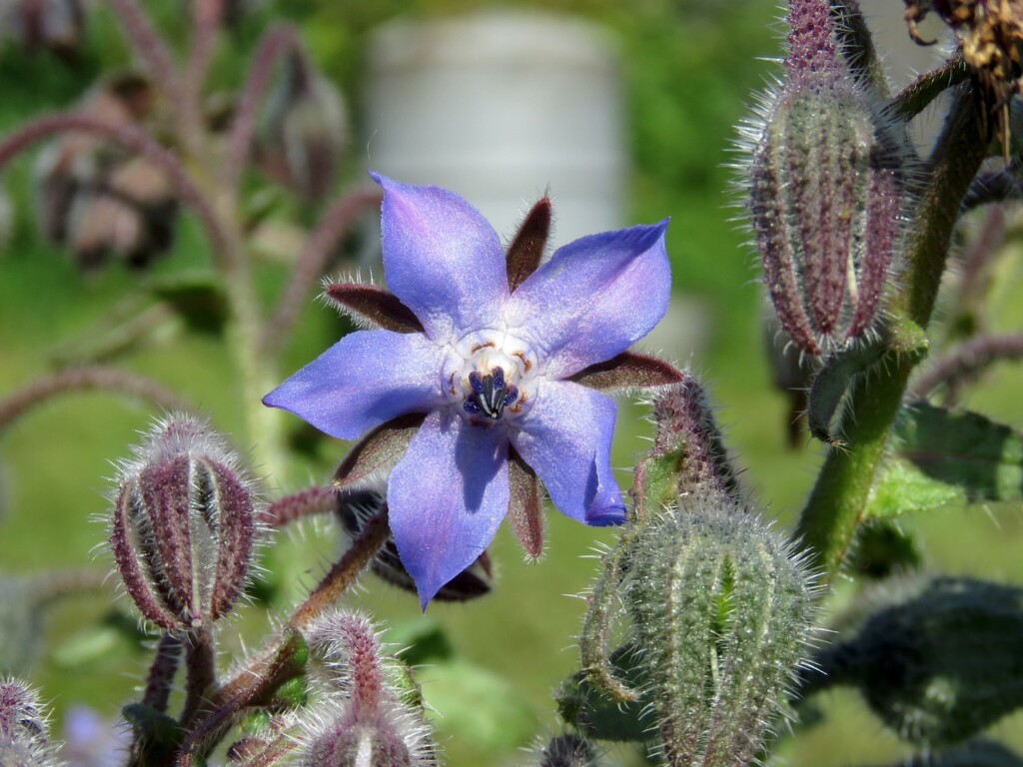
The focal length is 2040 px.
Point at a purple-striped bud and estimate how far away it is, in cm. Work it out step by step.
Pixel: (183, 524)
Endpoints: (183, 416), (183, 627)
Apparent span = 627 - 416 = 211 px
True span ≈ 1.2 cm
Depth = focal length × true span / apparent span = 2040 × 1.2 / 211 = 11.6 cm
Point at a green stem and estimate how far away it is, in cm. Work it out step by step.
Pixel: (894, 367)
Endpoints: (820, 566), (972, 96)
Apparent span = √((972 - 820)² + (566 - 96)²) = 494 px
True span ≈ 3.1 cm
Depth = focal length × true span / apparent span = 2040 × 3.1 / 494 = 12.8 cm
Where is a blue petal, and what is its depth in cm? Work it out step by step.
Pixel: (446, 498)
Endpoints: (424, 608), (467, 422)
Apparent span = √((467 - 424)² + (608 - 422)²) = 191 px
True span ≈ 1.1 cm
Depth = focal length × true span / apparent span = 2040 × 1.1 / 191 = 11.7 cm
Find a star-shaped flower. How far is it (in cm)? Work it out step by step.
Pixel: (487, 375)
Endpoints: (395, 540), (588, 237)
Apparent span = √((588 - 395)² + (540 - 237)²) = 359 px
True span ≈ 2.1 cm
Depth = focal length × true span / apparent span = 2040 × 2.1 / 359 = 11.9 cm
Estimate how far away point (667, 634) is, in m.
0.12
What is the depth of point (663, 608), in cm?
11.5
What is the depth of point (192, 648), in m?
0.12
